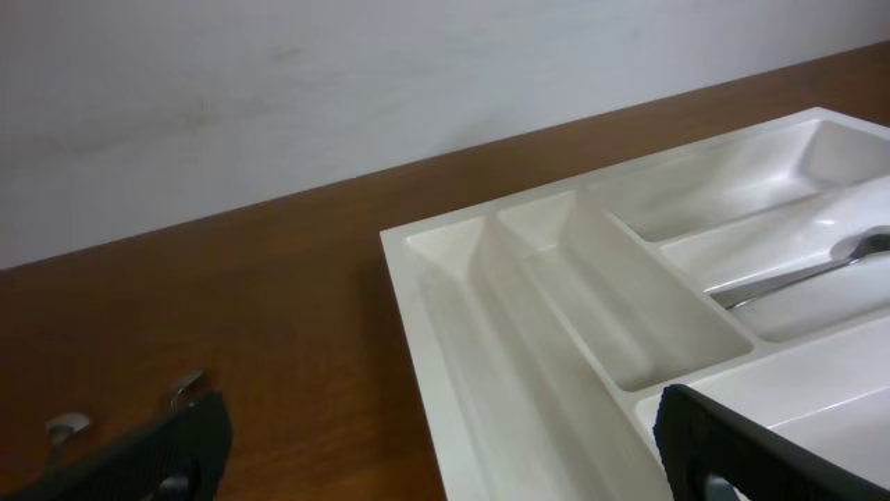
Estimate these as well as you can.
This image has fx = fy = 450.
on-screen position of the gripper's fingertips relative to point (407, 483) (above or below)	above
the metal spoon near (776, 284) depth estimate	0.317 m
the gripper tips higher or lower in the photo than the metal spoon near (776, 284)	lower
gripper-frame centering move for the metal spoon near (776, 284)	0.234 m to the right, 0.088 m down
